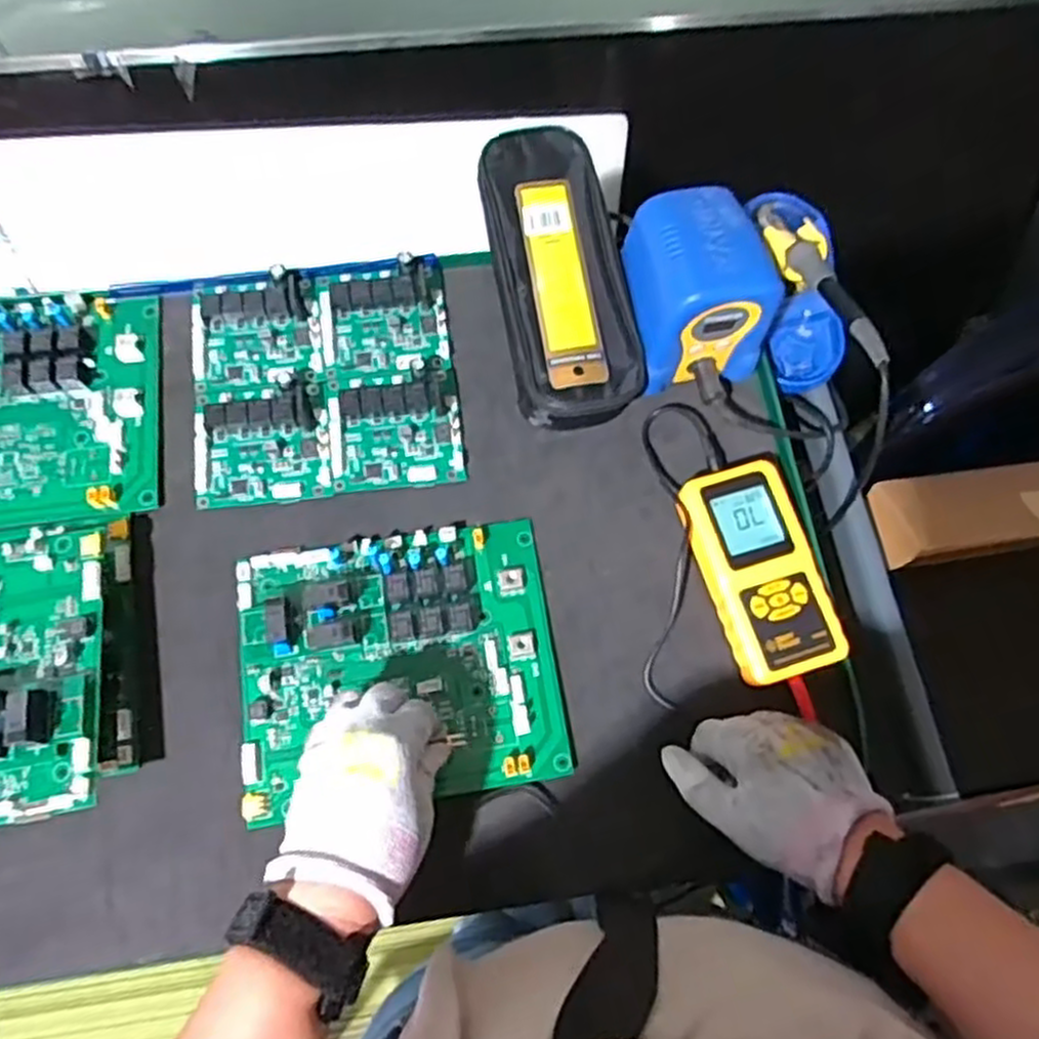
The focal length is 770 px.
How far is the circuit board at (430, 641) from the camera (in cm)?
49.5
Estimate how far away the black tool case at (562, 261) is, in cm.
57.3
